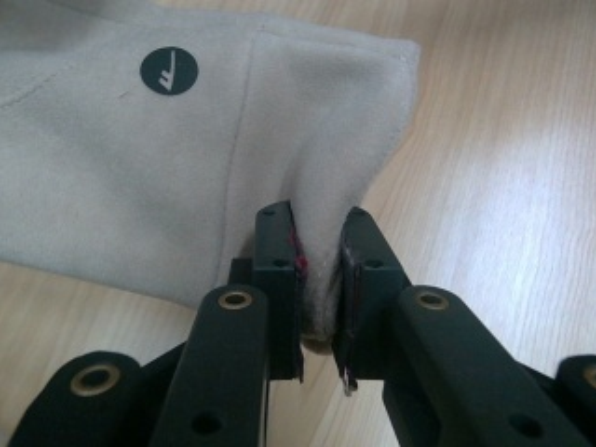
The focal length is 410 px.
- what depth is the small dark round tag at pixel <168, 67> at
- 18.8 cm.
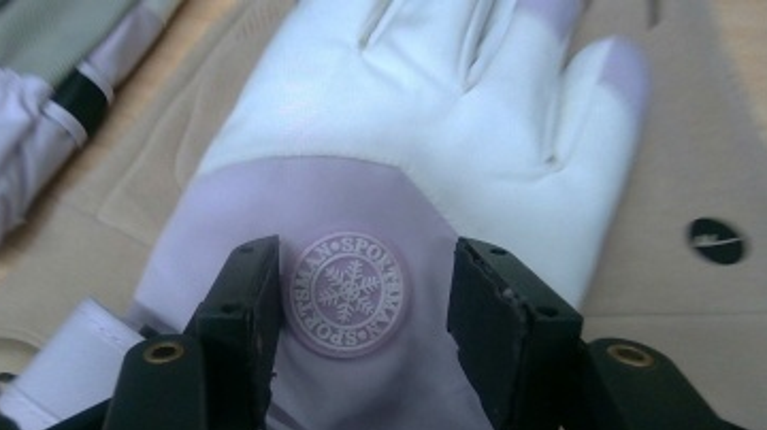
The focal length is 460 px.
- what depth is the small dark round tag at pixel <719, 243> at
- 13.2 cm.
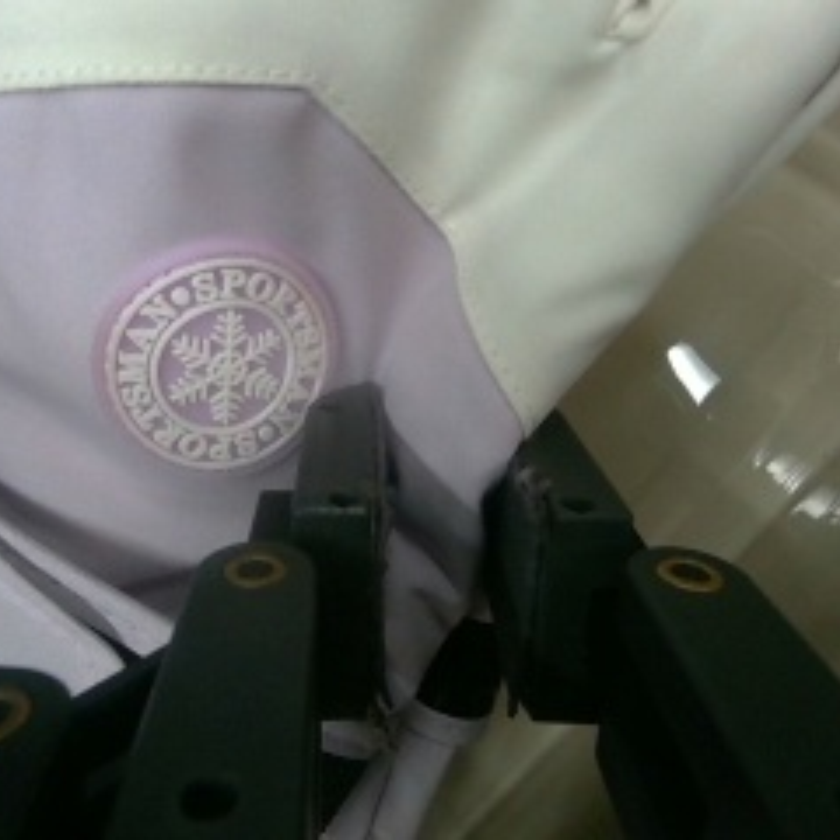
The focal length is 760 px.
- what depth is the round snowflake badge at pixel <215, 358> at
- 8.3 cm.
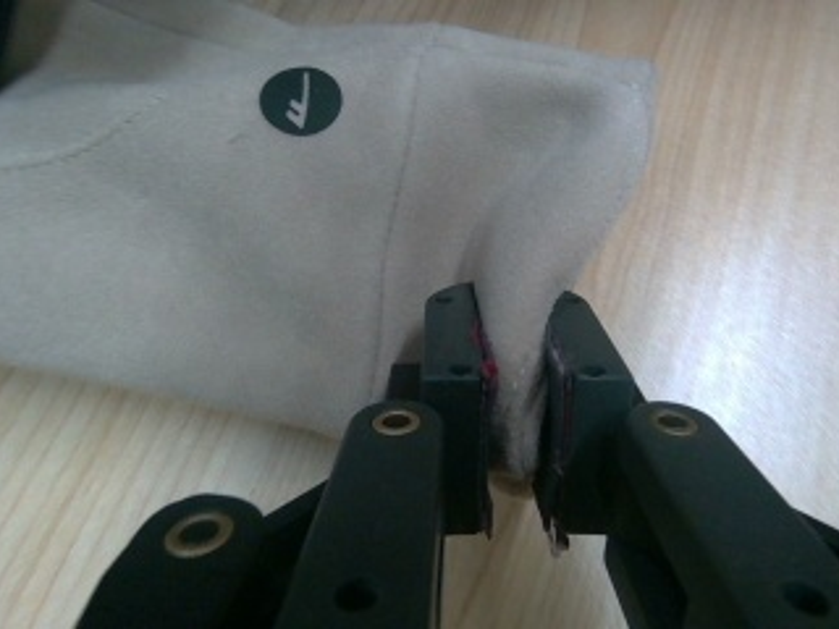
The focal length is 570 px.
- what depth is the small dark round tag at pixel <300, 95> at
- 13.7 cm.
